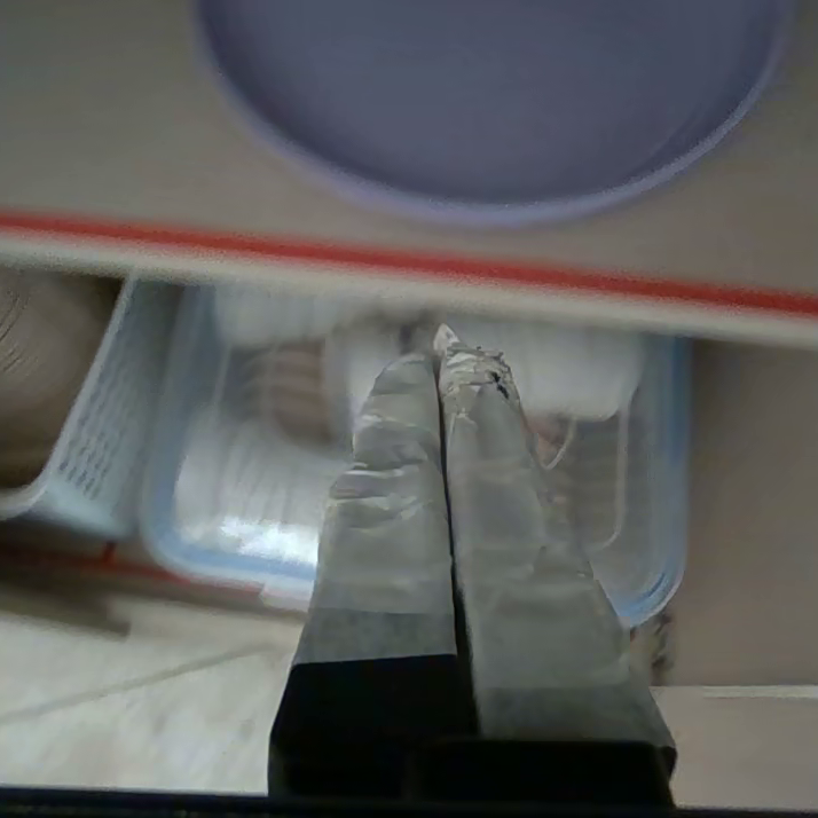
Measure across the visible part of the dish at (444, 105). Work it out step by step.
Physical size ~ 16.3 cm
Edges: (248, 105), (749, 105)
Size in the image = 749 - 248 = 501 px
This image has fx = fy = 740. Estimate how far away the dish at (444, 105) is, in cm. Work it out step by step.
Depth = focal length * physical size / size in the image = 740 * 16.3 / 501 = 24.1 cm
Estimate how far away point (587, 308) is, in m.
0.244
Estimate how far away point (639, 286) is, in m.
0.237
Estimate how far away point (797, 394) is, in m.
0.329
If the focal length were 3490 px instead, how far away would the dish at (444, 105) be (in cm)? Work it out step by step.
Depth = focal length * physical size / size in the image = 3490 * 16.3 / 501 = 113.5 cm
